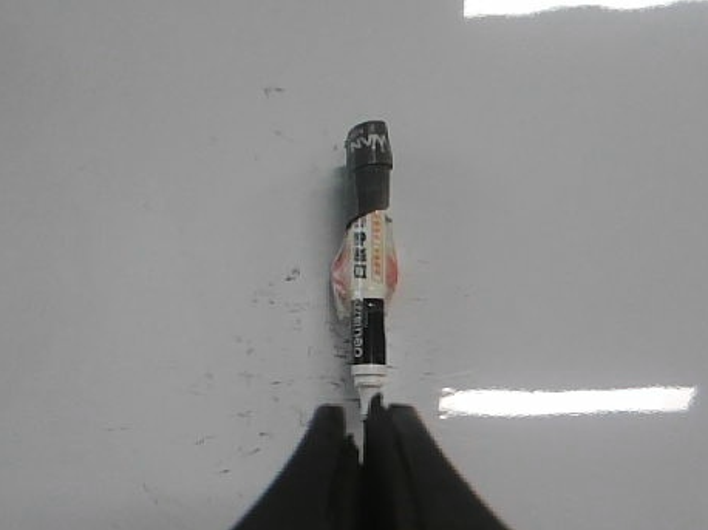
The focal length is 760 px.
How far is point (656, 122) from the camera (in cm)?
36.1
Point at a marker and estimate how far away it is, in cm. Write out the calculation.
Pixel: (365, 268)
Edges: (364, 122), (364, 416)
Span in pixels = 416 - 122 = 294 px
Actual span ~ 12.7 cm
Depth = focal length * actual span / span in pixels = 760 * 12.7 / 294 = 32.8 cm
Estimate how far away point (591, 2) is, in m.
0.38
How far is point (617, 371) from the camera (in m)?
0.34
